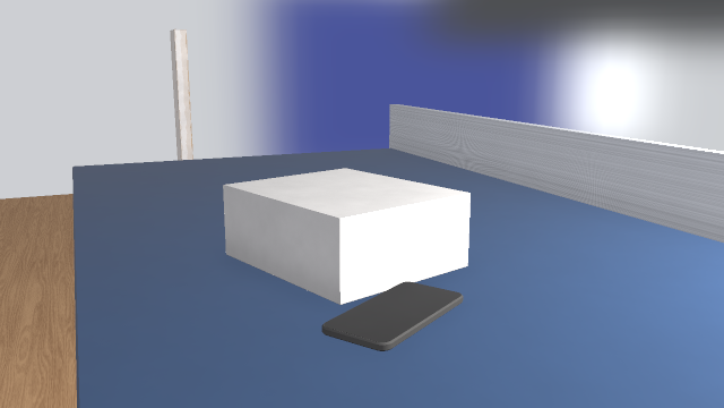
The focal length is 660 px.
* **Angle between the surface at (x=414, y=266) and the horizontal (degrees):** 90
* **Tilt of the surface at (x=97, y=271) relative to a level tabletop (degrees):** 0
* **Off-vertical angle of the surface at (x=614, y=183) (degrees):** 0
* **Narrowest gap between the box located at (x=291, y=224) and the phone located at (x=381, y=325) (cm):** 0.5
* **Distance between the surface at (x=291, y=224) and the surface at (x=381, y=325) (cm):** 17.9
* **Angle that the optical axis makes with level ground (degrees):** 12
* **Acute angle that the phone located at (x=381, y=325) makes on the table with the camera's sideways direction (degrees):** 55
